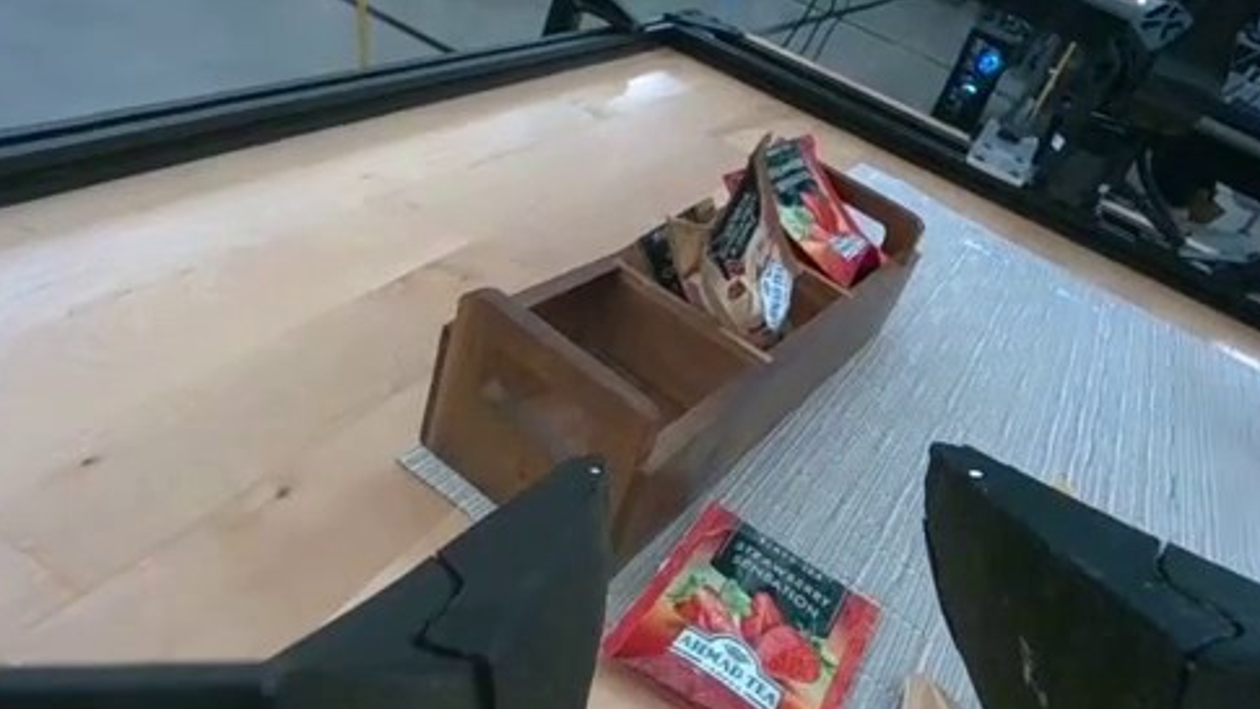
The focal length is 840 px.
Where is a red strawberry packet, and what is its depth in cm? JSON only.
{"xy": [741, 634], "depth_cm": 24.9}
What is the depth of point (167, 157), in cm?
36.0
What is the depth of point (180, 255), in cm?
31.4
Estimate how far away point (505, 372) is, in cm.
25.4
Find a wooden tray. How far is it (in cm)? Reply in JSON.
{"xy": [585, 367], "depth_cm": 24.0}
